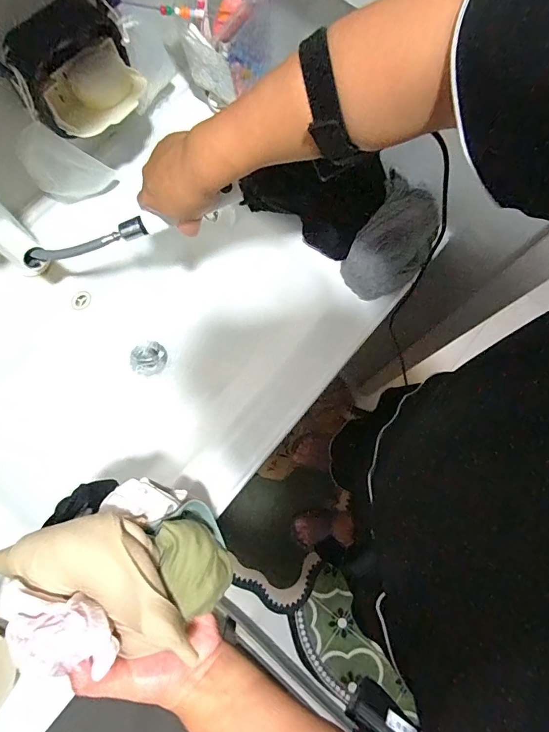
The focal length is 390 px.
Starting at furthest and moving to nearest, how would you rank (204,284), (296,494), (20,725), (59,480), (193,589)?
(296,494)
(204,284)
(59,480)
(20,725)
(193,589)

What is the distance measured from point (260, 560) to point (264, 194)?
108.4 centimetres

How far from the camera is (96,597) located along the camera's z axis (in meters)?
0.281

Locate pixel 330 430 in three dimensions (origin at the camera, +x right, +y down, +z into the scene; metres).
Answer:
(0.185, 0.216, 1.309)

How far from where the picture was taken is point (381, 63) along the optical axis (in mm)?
237

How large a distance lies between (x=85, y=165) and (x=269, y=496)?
3.359 feet

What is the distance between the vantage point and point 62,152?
0.488m

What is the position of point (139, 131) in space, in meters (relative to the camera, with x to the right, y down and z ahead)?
(-0.207, -0.357, 0.598)

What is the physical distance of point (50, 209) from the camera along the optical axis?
0.554m

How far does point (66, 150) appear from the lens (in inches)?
19.20

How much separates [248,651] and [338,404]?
780mm

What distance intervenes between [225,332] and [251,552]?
85.5 centimetres

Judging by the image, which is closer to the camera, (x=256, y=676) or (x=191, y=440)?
(x=256, y=676)

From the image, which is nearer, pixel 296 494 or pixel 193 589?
pixel 193 589

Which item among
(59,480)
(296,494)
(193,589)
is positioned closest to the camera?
(193,589)

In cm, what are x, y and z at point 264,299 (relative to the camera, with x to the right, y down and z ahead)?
(-1.6, -10.6, 63.6)

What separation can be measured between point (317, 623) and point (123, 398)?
0.980 metres

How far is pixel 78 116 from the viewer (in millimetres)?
457

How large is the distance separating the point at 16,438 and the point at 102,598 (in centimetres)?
36.6

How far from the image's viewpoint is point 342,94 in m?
0.259

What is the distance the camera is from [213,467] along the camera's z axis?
1.581ft

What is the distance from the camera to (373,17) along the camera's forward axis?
0.238 m

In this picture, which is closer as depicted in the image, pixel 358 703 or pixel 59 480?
pixel 358 703
